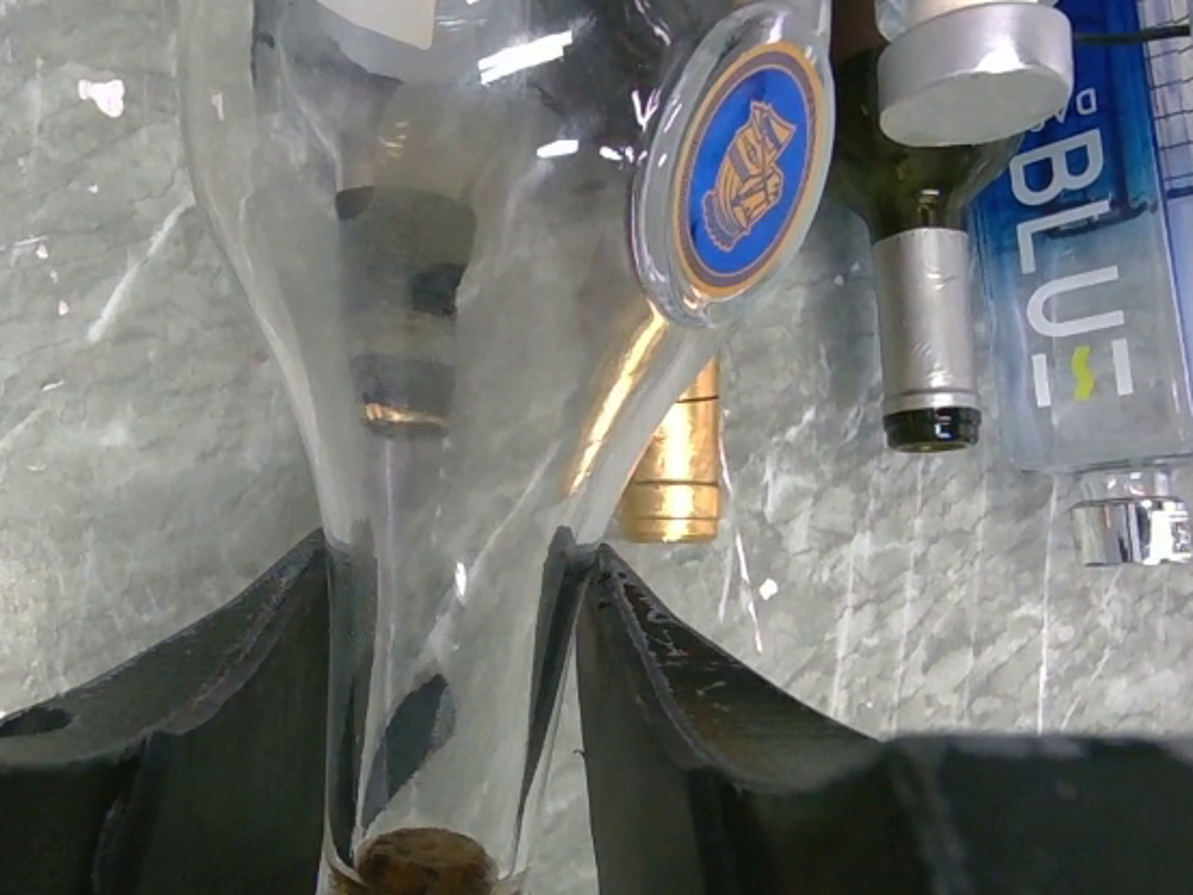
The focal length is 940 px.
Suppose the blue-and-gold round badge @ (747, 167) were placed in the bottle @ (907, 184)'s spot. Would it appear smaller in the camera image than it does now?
yes
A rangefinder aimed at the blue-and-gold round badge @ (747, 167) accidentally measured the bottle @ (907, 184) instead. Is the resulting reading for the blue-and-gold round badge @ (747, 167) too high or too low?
too high
